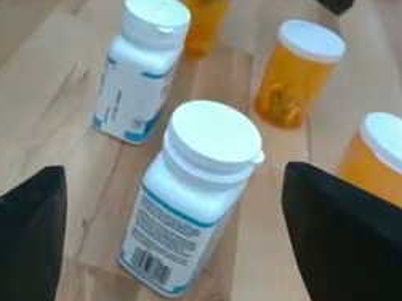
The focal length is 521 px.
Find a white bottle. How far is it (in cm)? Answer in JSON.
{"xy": [194, 197], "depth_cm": 21.2}
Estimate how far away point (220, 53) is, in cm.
44.4
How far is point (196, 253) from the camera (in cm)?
22.3
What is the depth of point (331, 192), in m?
0.088
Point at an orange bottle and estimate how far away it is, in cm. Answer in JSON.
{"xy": [298, 70], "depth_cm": 34.7}
